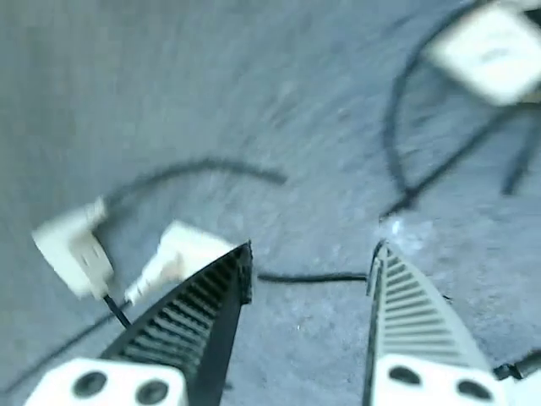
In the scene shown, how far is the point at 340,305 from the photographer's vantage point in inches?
10.14

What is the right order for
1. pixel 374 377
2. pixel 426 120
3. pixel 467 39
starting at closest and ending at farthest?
pixel 374 377
pixel 467 39
pixel 426 120

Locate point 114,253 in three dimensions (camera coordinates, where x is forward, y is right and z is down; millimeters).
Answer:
(280, -114, 36)

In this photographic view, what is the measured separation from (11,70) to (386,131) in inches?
9.46

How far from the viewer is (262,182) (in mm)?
240

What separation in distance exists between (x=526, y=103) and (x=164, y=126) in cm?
20.3

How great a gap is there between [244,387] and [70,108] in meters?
0.24

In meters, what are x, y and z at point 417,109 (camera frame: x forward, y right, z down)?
(0.209, 0.080, -0.052)

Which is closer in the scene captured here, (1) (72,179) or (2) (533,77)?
(2) (533,77)

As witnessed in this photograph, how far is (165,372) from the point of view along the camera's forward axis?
0.07 m

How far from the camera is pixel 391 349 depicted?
8.2cm

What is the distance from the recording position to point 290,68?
214 millimetres

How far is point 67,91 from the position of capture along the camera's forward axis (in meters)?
0.24

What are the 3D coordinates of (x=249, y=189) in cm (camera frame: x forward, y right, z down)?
(24.3, -1.3, -1.0)

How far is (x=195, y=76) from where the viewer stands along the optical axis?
22.5 cm

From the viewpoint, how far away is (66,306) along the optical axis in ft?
1.00

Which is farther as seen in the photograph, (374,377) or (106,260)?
(106,260)

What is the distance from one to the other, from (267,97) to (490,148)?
12.6cm

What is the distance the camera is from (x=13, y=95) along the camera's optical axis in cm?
25.3

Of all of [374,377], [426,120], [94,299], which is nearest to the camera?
[374,377]

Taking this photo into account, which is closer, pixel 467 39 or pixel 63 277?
pixel 467 39

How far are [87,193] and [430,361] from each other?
25.1cm

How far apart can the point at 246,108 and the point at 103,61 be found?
3.65 inches
